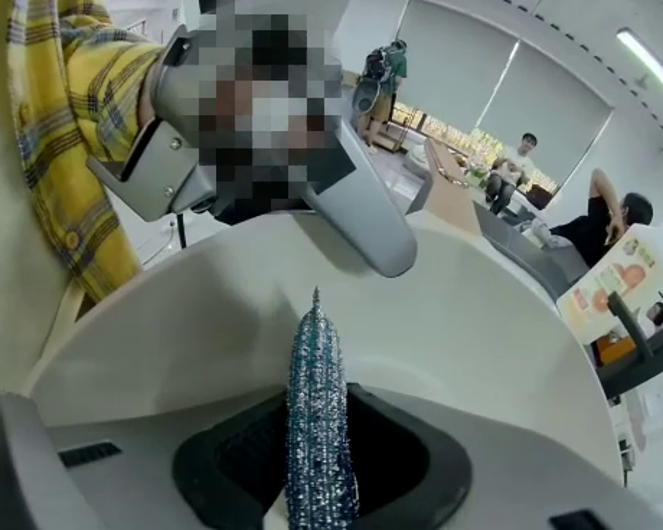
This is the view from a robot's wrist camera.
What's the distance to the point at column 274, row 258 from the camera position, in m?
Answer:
0.11 metres
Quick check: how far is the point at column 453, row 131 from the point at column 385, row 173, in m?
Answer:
1.44 metres
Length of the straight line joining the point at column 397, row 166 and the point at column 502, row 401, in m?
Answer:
3.16 metres
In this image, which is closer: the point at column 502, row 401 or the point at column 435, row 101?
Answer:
the point at column 502, row 401
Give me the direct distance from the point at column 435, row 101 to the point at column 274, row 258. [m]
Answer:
3.80 metres
